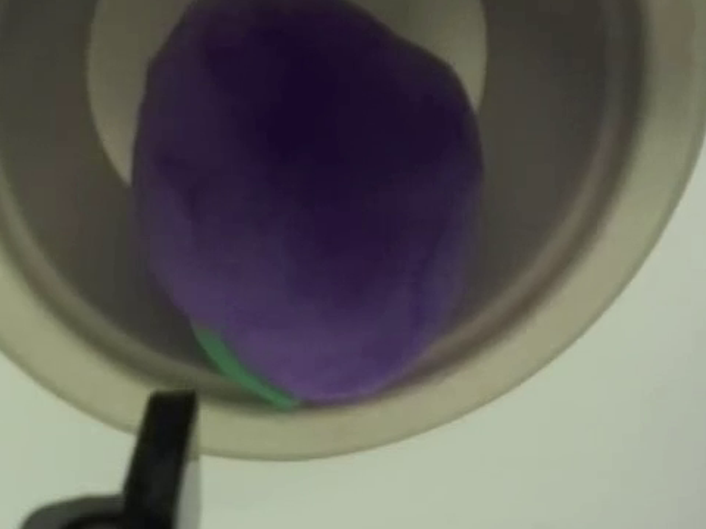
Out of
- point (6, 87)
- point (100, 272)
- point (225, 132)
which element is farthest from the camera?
point (100, 272)

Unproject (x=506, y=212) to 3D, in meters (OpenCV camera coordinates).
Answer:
(0.033, -0.011, 0.241)

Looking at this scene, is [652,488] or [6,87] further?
[652,488]

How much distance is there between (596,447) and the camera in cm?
31.0

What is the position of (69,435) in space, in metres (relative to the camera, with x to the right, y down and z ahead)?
(-0.074, 0.045, 0.276)

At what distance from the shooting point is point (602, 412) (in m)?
0.304

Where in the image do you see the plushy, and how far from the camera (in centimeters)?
(305, 190), 16.5 centimeters

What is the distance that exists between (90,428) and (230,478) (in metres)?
0.041

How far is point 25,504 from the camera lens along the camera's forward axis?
0.930 ft

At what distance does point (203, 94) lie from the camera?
170 millimetres

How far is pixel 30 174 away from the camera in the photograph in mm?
217

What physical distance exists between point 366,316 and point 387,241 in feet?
0.041

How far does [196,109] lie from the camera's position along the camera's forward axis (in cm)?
17.0

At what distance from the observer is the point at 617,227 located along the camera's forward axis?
0.232 meters

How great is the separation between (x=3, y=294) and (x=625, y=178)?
5.09 inches

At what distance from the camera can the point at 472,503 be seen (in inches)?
12.24

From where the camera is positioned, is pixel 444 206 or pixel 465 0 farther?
pixel 465 0

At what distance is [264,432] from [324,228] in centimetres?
9.4

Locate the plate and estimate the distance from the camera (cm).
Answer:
[672,60], 21.6 cm
